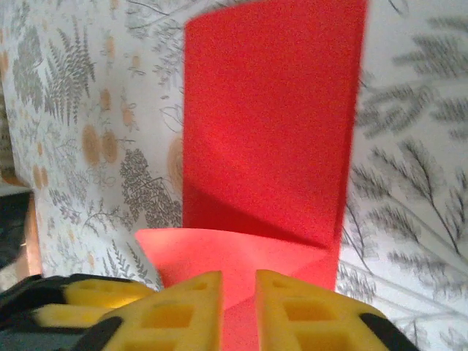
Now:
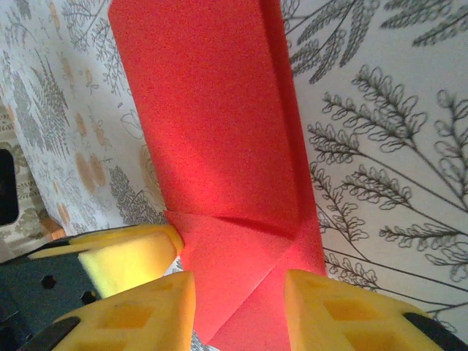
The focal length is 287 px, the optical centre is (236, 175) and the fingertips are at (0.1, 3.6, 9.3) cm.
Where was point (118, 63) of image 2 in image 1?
[178, 63]
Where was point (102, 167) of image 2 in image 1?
[117, 145]
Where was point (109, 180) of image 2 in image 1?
[121, 159]
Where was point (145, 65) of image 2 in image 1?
[210, 74]
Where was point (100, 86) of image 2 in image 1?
[147, 74]
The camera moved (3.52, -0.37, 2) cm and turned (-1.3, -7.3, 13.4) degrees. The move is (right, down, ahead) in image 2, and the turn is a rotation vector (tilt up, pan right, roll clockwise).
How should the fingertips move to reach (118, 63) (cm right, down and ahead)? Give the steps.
Match in image 1: (178, 63)
Lens distortion: small
Corrected for the turn = (178, 63) rotated by (1.3, 7.3, -13.4) degrees = (190, 70)
Shift in x = 190 − 118 = 72 px
Pixels from centre = 190 − 236 = -46 px
Depth = (focal length × move right − pixels from centre × move ahead) ÷ shift = (287 × 3.52 − (-46) × 2) ÷ 72 = (1010.24 − (-92)) ÷ 72 = 1102.24 ÷ 72 = 15.3 cm
Right of the camera = (x − centre x) × depth ÷ focal length = (118 − 236) × 15.3 ÷ 287 = -6.3 cm
Down from the camera = (y − centre y) × depth ÷ focal length = (63 − 175) × 15.3 ÷ 287 = -6.0 cm
Offset = (right, down, depth) − fingertips = (-6.3, -6.0, 15.3) − (0.1, 3.6, 9.3) = (-6.4, -9.6, 6.0) cm
Is that point where the fingertips would close? no
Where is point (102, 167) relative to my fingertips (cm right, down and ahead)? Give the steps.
Match in image 1: (117, 145)
Lens distortion: small
Corrected for the turn = (117, 145) rotated by (1.3, 7.3, -13.4) degrees = (153, 163)
Shift in x = 153 − 102 = 51 px
Pixels from centre = 153 − 236 = -83 px
Depth = (focal length × move right − pixels from centre × move ahead) ÷ shift = (287 × 3.52 − (-83) × 2) ÷ 51 = (1010.24 − (-166)) ÷ 51 = 1176.24 ÷ 51 = 23.1 cm
Right of the camera = (x − centre x) × depth ÷ focal length = (102 − 236) × 23.1 ÷ 287 = -10.8 cm
Down from the camera = (y − centre y) × depth ÷ focal length = (167 − 175) × 23.1 ÷ 287 = -0.6 cm
Offset = (right, down, depth) − fingertips = (-10.8, -0.6, 23.1) − (0.1, 3.6, 9.3) = (-10.9, -4.2, 13.8) cm
Is that point where the fingertips would close? no
